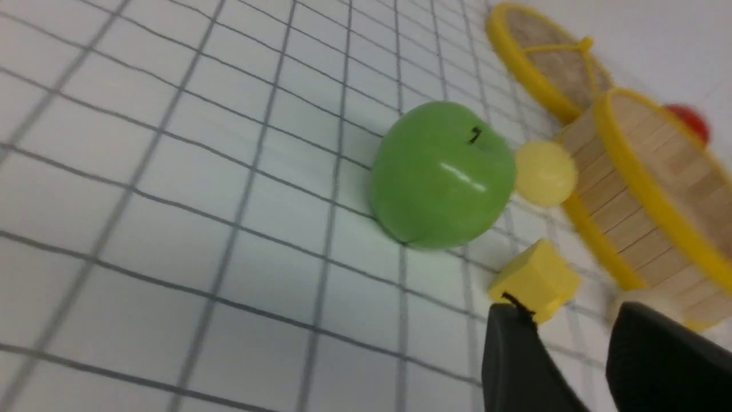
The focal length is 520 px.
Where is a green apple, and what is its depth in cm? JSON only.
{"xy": [441, 185], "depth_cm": 25.2}
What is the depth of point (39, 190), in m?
0.20
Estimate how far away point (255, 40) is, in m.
0.34
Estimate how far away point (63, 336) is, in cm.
16.9
